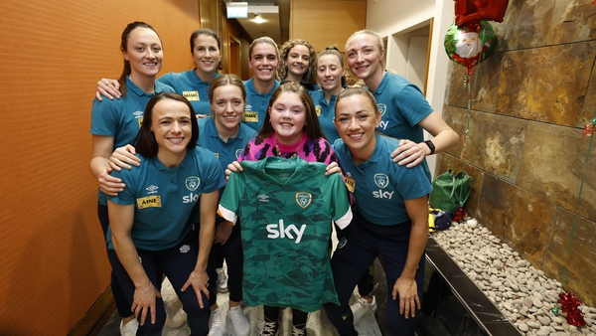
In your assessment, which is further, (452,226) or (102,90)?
(452,226)

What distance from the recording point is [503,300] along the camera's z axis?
209 cm

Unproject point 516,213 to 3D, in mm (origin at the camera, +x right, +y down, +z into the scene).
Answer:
(1767, 366, 2590)

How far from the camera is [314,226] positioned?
1554mm

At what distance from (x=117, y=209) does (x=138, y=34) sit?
100 centimetres

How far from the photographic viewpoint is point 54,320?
72.5 inches

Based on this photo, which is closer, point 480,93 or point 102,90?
point 102,90

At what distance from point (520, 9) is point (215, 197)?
2.75m

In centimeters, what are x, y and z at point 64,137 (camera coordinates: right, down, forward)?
(-141, -18, 193)

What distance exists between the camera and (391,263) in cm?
173

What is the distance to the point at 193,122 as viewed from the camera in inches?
62.3

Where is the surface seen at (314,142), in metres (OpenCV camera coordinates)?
(0.09, -0.13, 1.69)

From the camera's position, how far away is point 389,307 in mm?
1721

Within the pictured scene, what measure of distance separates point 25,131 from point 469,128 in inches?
138

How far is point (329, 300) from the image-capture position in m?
1.66

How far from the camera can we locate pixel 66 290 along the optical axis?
6.37ft

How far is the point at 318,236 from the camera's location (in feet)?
5.09

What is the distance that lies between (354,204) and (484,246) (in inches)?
66.6

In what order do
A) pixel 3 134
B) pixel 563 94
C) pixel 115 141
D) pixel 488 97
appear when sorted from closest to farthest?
pixel 3 134
pixel 115 141
pixel 563 94
pixel 488 97

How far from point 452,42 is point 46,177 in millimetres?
3176

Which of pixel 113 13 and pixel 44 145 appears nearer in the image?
pixel 44 145

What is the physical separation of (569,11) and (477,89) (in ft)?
3.27

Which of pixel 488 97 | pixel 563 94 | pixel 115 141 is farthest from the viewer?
pixel 488 97
